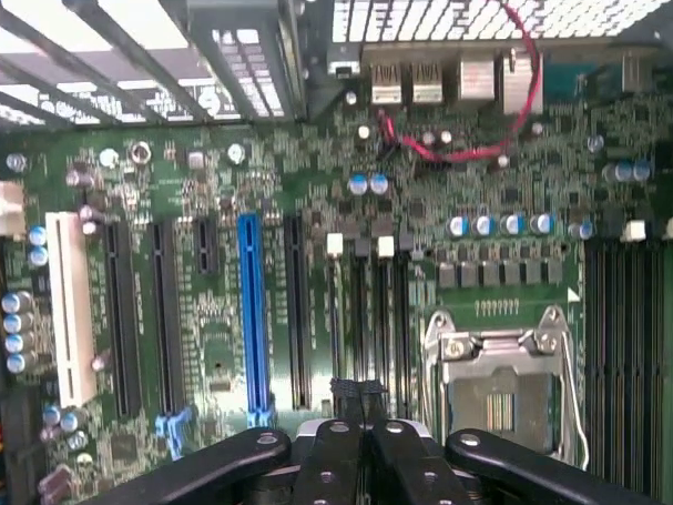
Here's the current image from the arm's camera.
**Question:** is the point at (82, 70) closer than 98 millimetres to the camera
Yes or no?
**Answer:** No.

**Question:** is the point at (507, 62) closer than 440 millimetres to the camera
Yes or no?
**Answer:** Yes.

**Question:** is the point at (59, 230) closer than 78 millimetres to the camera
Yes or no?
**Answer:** No.

